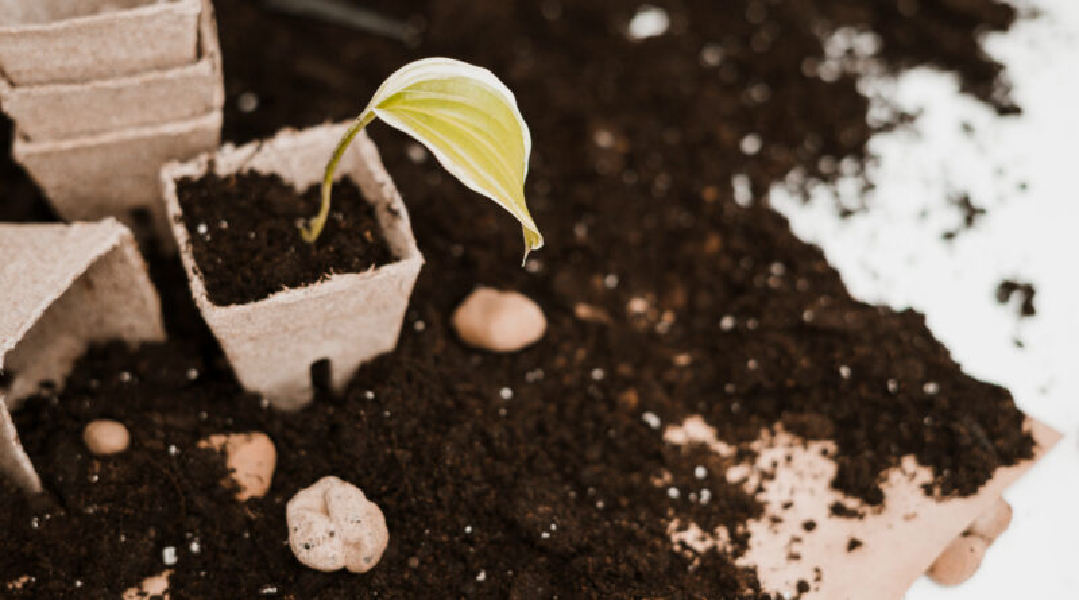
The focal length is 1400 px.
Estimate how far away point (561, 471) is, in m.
0.43
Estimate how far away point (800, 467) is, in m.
0.45
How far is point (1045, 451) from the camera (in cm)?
44.7
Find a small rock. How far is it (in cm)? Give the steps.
Position in the image: (336, 527)
Edge pixels: (289, 502), (385, 550)
Size in pixels = √((385 − 289)² + (550 − 502)²) = 107 px
True size ≈ 3.0 cm
Distance from the camera = focal length × true size ÷ size in pixels = 1400 × 3.0 ÷ 107 = 39.3 cm
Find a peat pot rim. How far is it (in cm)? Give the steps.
Position in the image: (242, 165)
Edge pixels: (166, 202), (409, 224)
Size in pixels = √((409 − 166)² + (224 − 202)²) = 244 px
True size ≈ 7.1 cm
Distance from the camera = focal length × true size ÷ size in pixels = 1400 × 7.1 ÷ 244 = 40.7 cm
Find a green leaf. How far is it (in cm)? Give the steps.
Position in the image: (455, 134)
Edge pixels: (371, 99), (528, 161)
Size in pixels = √((528 − 371)² + (161 − 99)²) = 169 px
True size ≈ 4.2 cm
Distance from the camera = focal length × true size ÷ size in pixels = 1400 × 4.2 ÷ 169 = 34.8 cm
